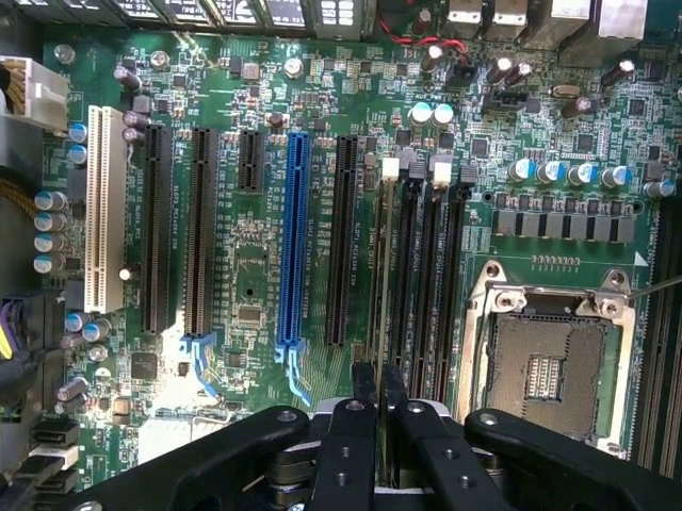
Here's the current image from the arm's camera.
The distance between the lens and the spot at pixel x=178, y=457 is 3.3 inches.
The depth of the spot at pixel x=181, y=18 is 6.8 inches.
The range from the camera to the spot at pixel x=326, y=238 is 7.3 inches.
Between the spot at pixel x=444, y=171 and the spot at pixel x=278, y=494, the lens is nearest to the spot at pixel x=278, y=494.
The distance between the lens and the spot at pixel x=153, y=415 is 7.6 inches.
